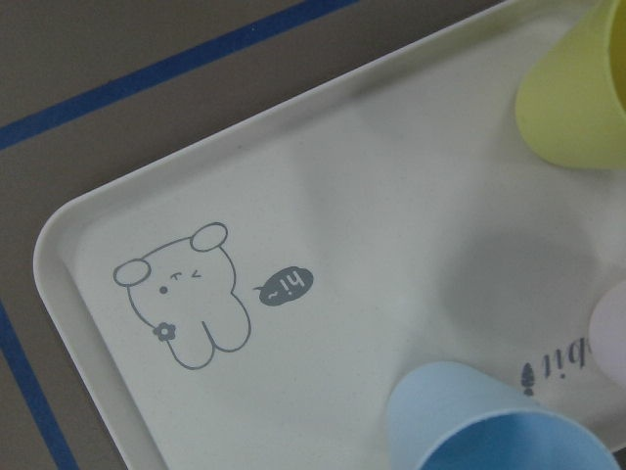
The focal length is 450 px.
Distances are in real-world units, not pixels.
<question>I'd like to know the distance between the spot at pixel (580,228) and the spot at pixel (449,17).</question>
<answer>0.124 metres.</answer>
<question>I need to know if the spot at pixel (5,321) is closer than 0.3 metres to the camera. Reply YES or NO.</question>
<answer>YES.</answer>
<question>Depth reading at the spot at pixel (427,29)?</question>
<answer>0.223 metres.</answer>
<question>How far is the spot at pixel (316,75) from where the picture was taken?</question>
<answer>0.222 metres.</answer>
